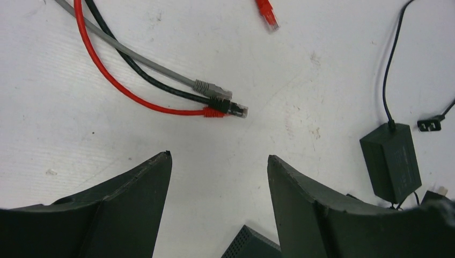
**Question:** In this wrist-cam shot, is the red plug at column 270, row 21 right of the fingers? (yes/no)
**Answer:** Yes

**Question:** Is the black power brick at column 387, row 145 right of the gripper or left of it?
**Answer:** Right for the black power brick at column 387, row 145.

